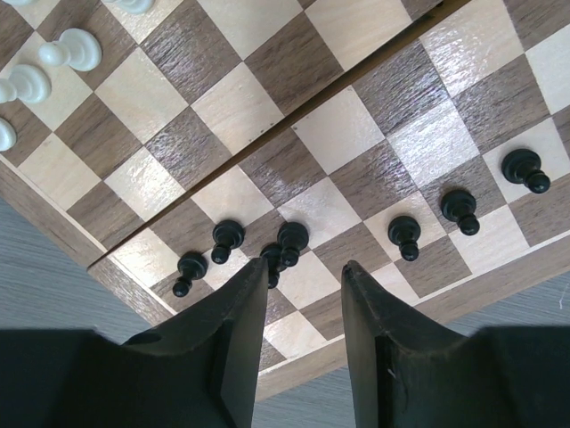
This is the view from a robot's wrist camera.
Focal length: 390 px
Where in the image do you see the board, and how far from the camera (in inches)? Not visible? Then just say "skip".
(435, 143), 6.6 inches
